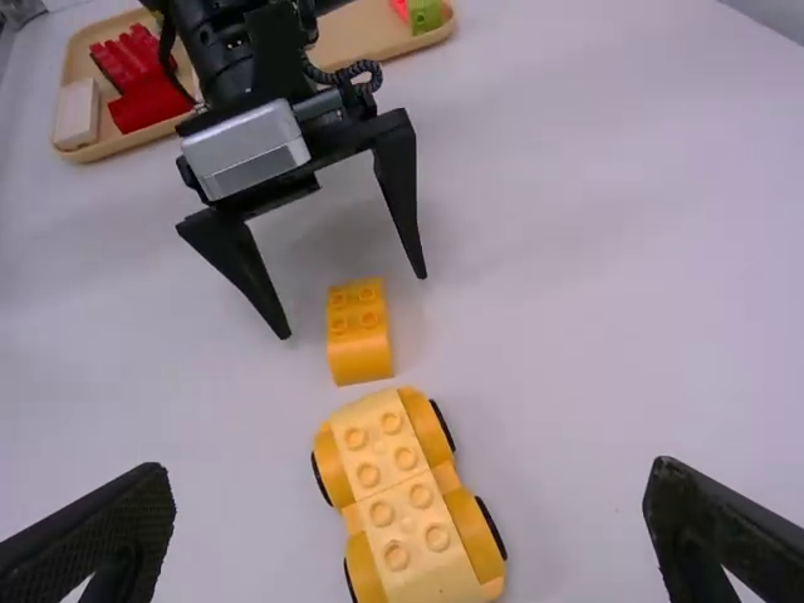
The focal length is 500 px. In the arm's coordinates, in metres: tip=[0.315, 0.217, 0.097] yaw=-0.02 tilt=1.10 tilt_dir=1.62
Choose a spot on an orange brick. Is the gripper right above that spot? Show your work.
Orange brick: at (359, 338)
Going straight down, the gripper lands at: (446, 569)
Error right in the image ≈ -0.040 m
Error up in the image ≈ 0.109 m
Image right, in the arm's axes = (cos(yaw), sin(yaw)) = (cos(-0.02), sin(-0.02)) = (1.000, -0.020)
Image up, in the arm's axes = (-sin(yaw), cos(yaw)) = (0.020, 1.000)
Move = error right · image right + error up · image up = -0.040 · (1.000, -0.020) + 0.109 · (0.020, 1.000) = (-0.038, 0.110) m
Goal = tip + move = (0.315, 0.217) + (-0.038, 0.110) = (0.277, 0.327) m
Length of the move = √((-0.038)² + 0.110²) = 0.116 m
Lined up (within 0.02 m)? 0.116 ≥ 0.02, so no
